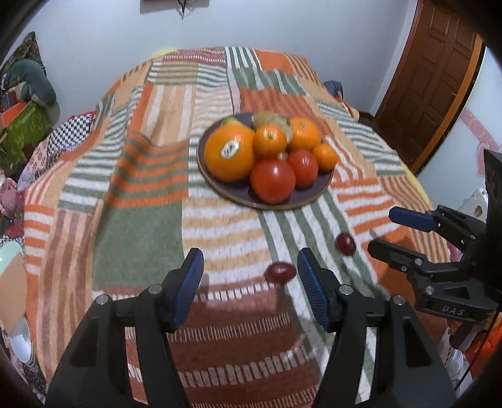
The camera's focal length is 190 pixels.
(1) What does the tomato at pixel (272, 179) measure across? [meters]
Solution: 0.047
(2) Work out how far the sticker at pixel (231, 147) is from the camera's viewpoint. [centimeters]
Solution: 19.1
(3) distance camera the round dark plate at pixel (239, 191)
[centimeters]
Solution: 21.9
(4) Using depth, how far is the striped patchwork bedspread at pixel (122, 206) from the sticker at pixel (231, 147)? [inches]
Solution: 5.8
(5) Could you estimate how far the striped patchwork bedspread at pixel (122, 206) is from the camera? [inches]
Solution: 7.7
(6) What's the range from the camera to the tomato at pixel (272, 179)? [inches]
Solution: 7.5
